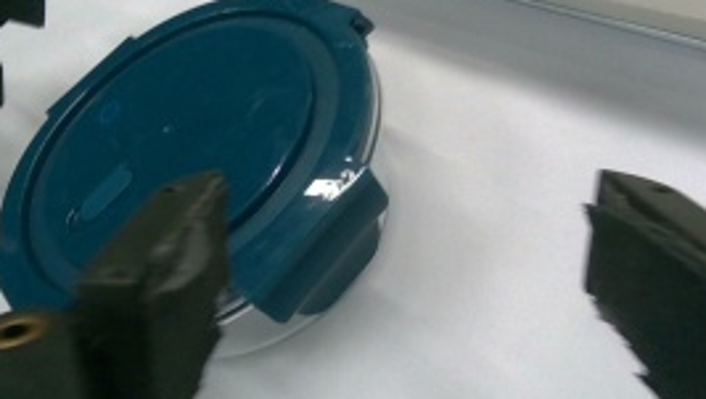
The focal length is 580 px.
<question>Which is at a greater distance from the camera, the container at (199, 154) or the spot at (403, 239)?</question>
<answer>the spot at (403, 239)</answer>
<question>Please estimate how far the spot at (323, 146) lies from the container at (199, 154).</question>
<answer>46 mm</answer>
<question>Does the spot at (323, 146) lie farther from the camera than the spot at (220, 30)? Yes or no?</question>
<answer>no</answer>
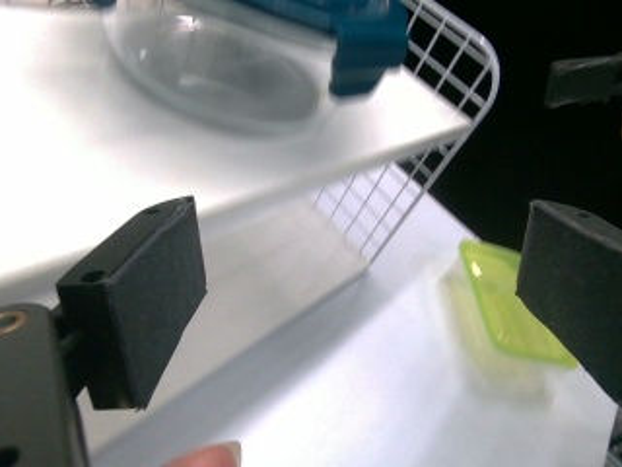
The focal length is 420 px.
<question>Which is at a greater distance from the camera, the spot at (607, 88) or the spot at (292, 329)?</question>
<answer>the spot at (292, 329)</answer>
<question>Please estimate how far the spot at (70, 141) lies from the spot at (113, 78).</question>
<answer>50 mm</answer>
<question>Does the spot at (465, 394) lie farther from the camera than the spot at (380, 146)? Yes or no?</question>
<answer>yes</answer>
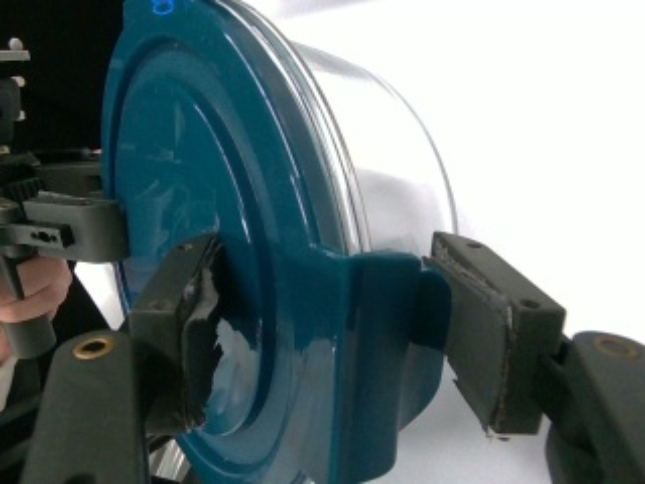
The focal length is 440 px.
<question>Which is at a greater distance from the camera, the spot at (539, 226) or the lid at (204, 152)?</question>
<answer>the spot at (539, 226)</answer>
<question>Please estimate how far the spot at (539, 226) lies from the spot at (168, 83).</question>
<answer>124 mm</answer>
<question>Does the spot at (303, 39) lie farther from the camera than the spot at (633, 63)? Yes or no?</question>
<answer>yes</answer>
